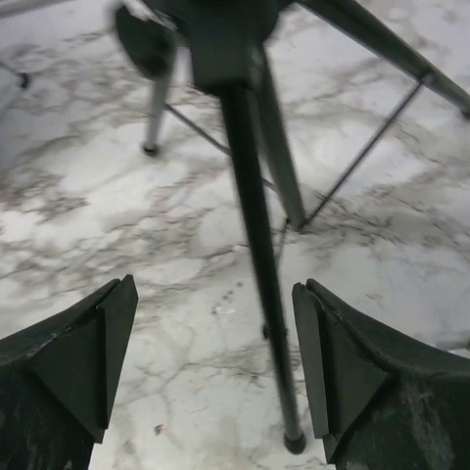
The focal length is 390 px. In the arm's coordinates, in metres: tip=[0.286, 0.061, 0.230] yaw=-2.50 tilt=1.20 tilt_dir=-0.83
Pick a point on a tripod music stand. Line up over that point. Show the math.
Tripod music stand: pixel (224, 33)
Where the gripper would land: (288, 332)
Offset right in the picture ≈ 0.019 m, ignoring height (the point only appears left of the landing spot because of the viewpoint)
Offset up in the picture ≈ 0.069 m
Picture right, in the arm's axes = (cos(yaw), sin(yaw)) = (cos(-2.50), sin(-2.50)) = (-0.801, -0.598)
Picture up, in the arm's axes = (-sin(yaw), cos(yaw)) = (0.598, -0.801)
Move = offset right × picture right + offset up × picture up = 0.019 × (-0.801, -0.598) + 0.069 × (0.598, -0.801) = (0.026, -0.067) m
Goal = tip + move = (0.286, 0.061) + (0.026, -0.067) = (0.312, -0.006) m
Length of the move = √(0.026² + (-0.067)²) = 0.072 m
Lined up before moving (within 0.02 m)? 0.072 ≥ 0.02, so no
